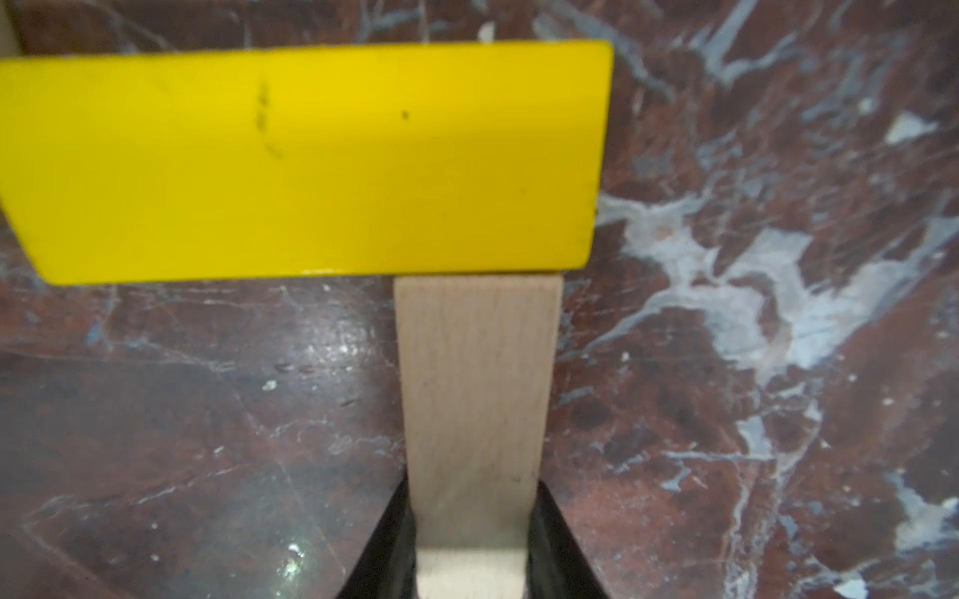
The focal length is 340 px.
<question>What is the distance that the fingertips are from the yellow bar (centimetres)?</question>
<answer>8.5</answer>
